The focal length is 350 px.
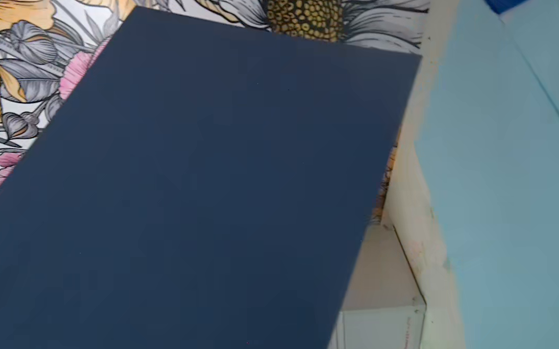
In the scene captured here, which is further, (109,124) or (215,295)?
(109,124)

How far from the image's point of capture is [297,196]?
165mm

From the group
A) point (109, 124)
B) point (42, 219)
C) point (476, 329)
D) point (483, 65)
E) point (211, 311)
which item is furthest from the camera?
point (476, 329)

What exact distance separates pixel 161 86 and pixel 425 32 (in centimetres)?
31.5

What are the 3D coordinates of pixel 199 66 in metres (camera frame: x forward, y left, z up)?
(0.210, 0.050, 0.061)

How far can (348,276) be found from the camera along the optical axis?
14.7 cm

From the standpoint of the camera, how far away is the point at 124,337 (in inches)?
5.67

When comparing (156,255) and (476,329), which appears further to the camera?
(476,329)

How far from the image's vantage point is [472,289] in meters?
0.359

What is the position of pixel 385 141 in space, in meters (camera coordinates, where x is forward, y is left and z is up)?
(0.172, -0.048, 0.014)

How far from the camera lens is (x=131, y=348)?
0.142 meters

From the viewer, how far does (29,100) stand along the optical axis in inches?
17.07

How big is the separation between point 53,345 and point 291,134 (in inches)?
5.69

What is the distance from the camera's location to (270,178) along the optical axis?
0.171 metres

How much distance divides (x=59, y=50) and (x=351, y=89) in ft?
1.197

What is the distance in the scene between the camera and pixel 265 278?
0.150 metres

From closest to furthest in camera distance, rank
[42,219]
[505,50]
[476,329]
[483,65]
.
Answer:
[42,219] → [505,50] → [483,65] → [476,329]

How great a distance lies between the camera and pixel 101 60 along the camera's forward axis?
0.224 metres

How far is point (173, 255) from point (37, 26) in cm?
35.1

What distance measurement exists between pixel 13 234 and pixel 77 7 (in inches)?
10.56

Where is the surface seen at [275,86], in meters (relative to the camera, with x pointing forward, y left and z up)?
(0.196, 0.004, 0.045)

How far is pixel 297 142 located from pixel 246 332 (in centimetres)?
8.7

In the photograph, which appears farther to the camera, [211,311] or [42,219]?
[42,219]
